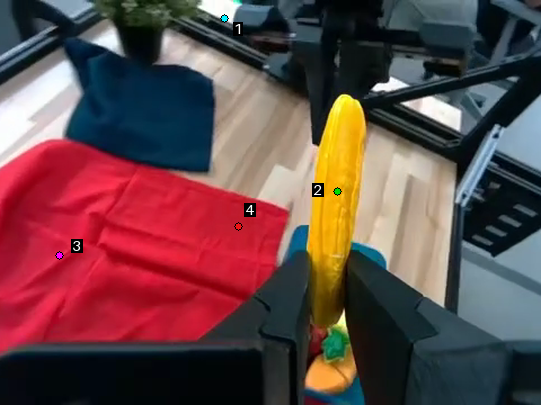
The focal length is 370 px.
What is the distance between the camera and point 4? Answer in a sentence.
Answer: The camera is separated from point 4 by 51.3 centimetres.
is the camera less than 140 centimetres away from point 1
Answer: Yes
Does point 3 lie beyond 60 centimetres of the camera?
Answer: No
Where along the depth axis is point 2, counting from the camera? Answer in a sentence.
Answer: Seen from the camera, point 2 lies at a depth of 10.0 centimetres.
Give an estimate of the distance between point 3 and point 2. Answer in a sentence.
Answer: The distance of point 3 from point 2 is about 42.6 centimetres.
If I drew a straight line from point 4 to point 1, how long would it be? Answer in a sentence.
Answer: A string stretched from point 4 to point 1 would measure 49.2 centimetres.
